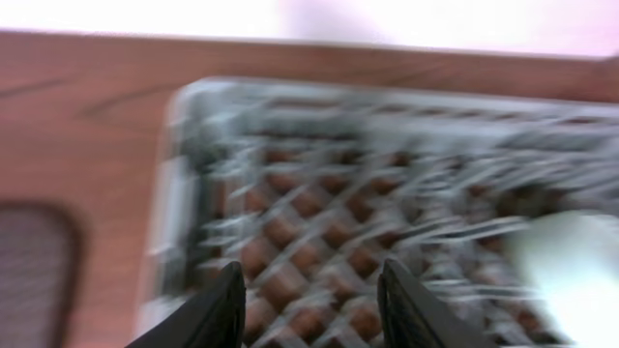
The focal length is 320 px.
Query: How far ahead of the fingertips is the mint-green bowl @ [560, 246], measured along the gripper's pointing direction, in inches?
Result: about 4.7 in
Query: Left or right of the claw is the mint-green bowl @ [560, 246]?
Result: right
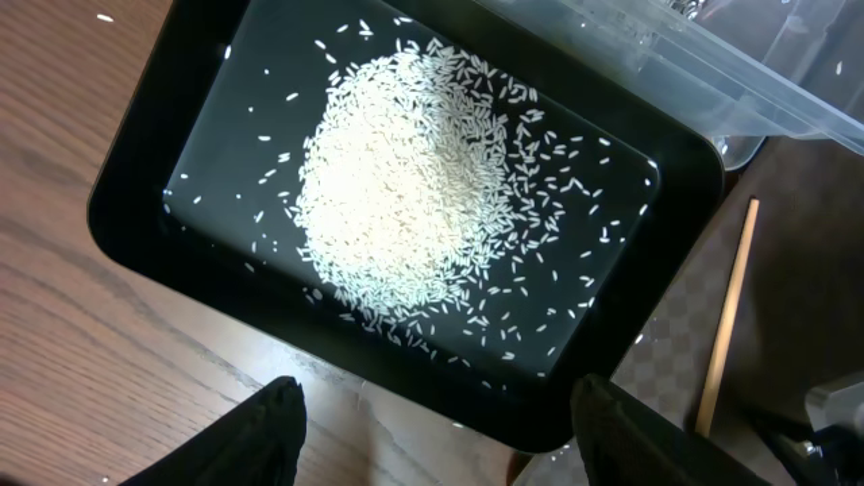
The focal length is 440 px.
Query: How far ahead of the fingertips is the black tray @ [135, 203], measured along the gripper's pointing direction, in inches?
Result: about 5.6 in
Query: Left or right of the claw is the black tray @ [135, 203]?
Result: left
